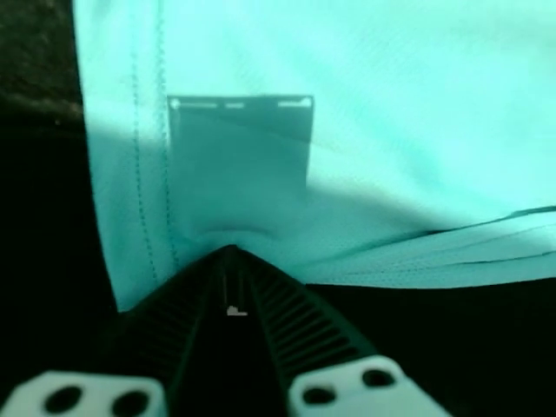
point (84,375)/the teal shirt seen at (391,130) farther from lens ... teal shirt seen at (391,130)
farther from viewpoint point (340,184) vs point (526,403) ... point (526,403)
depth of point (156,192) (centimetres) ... 12.3
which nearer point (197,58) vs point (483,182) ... point (197,58)
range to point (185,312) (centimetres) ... 9.7
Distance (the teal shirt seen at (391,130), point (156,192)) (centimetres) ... 7.6
